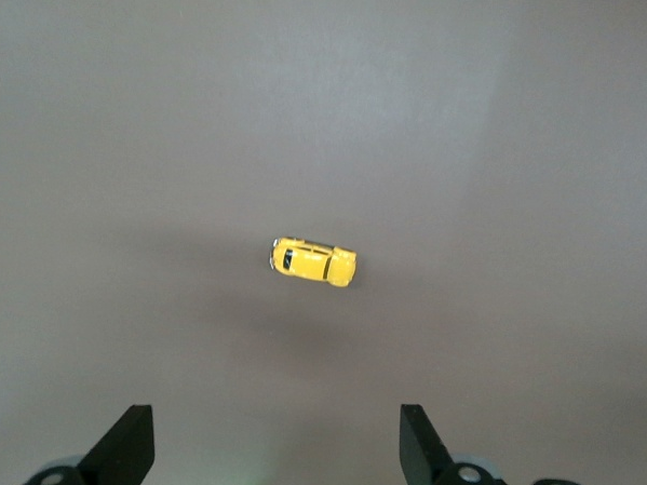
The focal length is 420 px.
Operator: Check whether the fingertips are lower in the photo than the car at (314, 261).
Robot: yes
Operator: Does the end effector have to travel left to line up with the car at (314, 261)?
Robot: no
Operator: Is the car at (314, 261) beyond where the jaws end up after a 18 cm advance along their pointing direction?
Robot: yes
